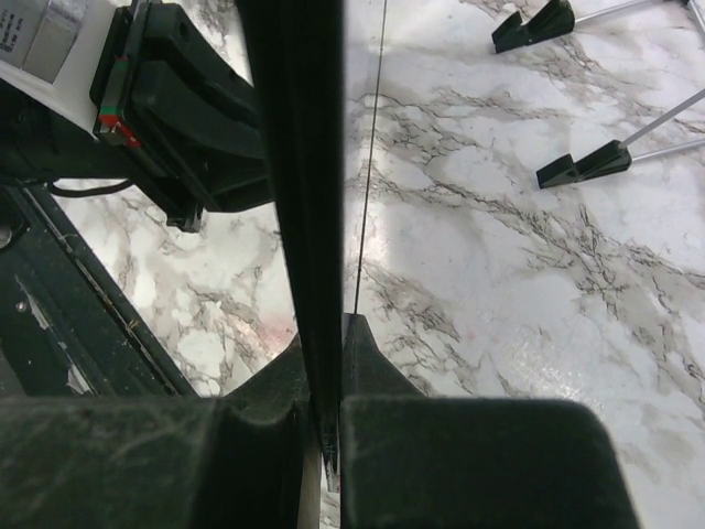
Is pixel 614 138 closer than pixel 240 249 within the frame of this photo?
Yes

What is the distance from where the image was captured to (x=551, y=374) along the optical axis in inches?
13.30

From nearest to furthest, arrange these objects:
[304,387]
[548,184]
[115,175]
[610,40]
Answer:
[304,387], [115,175], [548,184], [610,40]

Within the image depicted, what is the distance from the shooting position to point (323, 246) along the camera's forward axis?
6.2 centimetres

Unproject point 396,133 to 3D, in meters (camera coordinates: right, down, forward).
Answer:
(0.040, -0.132, 0.428)

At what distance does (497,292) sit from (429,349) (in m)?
0.075

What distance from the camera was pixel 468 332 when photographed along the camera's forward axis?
1.189ft

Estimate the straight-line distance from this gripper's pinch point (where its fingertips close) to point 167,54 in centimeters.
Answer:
14.3

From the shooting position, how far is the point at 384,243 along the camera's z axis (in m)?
0.402

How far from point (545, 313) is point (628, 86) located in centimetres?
21.9

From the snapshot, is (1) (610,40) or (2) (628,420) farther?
(1) (610,40)

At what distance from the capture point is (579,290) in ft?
1.141

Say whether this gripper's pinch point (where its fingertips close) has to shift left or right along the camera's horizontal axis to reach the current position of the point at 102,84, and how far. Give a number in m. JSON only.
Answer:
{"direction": "left", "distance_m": 0.096}

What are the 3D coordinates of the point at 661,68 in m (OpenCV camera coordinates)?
(0.269, -0.174, 0.376)

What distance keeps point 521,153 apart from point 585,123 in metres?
0.060

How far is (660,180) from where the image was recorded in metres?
0.353

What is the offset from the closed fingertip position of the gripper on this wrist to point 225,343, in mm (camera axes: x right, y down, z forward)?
(-120, 54, 270)

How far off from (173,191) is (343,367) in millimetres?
182

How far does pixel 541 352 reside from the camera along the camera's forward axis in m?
0.344

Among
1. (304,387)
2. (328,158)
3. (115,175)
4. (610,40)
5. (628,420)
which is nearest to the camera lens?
(328,158)

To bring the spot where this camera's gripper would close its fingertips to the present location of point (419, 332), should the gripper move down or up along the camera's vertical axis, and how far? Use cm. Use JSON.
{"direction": "down", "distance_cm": 3.7}

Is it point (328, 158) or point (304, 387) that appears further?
point (304, 387)

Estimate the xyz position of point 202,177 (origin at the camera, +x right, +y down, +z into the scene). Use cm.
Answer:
(-8.2, -4.7, 22.9)

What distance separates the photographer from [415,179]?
1.347ft

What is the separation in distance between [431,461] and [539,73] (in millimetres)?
455

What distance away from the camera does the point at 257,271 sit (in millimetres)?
430

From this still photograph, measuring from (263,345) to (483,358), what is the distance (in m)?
0.198
